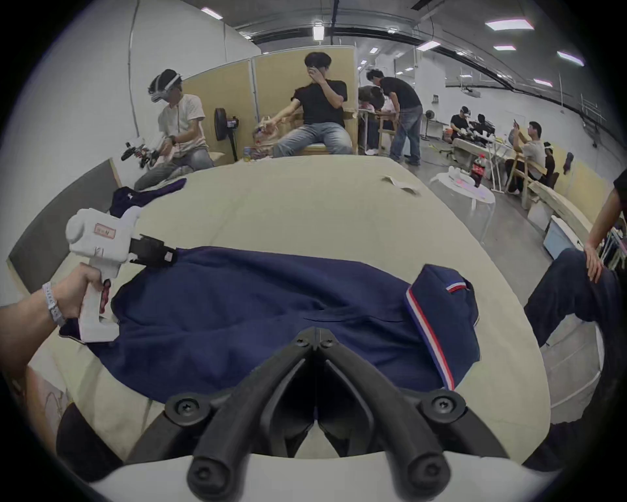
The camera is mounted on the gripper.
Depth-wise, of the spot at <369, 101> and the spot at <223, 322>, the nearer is the spot at <223, 322>.
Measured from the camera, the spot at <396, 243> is 32.2 centimetres away.
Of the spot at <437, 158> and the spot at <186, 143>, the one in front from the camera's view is the spot at <186, 143>.
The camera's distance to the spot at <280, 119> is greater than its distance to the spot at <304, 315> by 101.1 centimetres.
